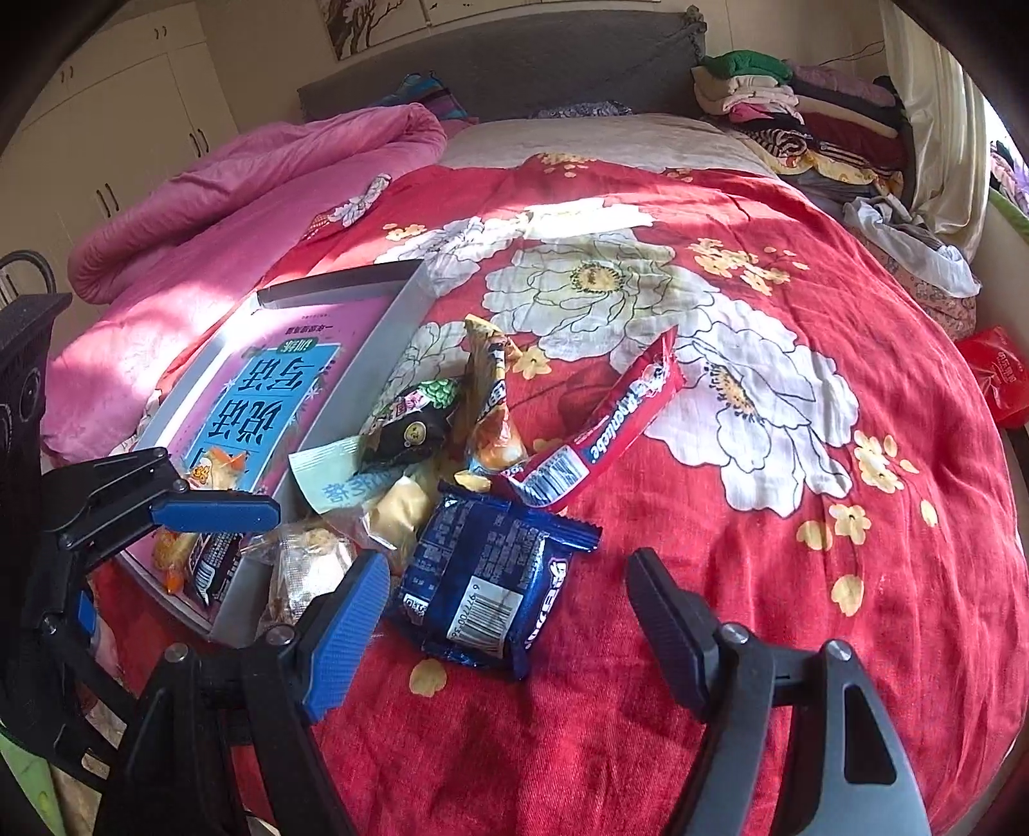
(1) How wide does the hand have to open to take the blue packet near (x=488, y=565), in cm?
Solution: Roughly 5.7 centimeters.
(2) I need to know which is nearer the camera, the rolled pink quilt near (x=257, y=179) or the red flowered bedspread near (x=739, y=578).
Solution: The red flowered bedspread.
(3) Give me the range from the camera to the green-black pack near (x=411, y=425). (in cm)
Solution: Roughly 17.7 centimeters.
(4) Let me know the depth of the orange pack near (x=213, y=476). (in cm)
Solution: Roughly 19.0 centimeters.
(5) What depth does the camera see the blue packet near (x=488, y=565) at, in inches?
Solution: Roughly 5.6 inches.
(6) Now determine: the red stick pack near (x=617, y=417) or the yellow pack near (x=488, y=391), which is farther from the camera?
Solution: The yellow pack.
